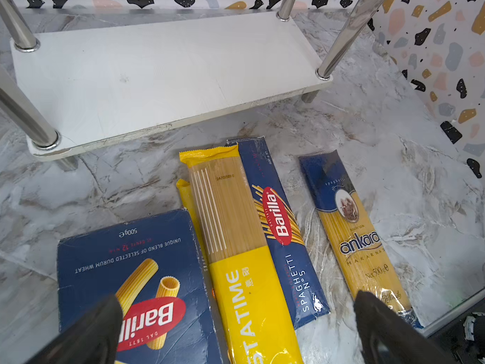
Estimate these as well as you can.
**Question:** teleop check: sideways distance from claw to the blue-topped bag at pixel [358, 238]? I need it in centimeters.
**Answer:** right by 18.8 cm

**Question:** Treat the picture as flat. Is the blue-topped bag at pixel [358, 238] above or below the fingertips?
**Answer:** above

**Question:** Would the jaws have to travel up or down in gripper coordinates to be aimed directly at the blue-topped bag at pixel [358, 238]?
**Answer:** down

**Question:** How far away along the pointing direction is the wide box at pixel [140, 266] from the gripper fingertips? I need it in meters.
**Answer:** 0.122 m

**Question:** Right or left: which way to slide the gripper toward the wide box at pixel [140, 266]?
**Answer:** left

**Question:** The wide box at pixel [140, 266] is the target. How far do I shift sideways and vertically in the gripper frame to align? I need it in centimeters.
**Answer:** left by 10.6 cm and down by 11.2 cm

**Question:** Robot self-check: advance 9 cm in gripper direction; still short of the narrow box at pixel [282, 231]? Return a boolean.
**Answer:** true

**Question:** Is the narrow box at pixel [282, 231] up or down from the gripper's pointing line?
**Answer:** down

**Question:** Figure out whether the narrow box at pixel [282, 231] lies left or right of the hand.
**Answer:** right

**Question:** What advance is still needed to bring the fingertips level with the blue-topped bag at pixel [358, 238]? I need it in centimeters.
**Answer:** 22.7 cm

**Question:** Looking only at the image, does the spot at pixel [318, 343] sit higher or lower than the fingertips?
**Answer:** lower

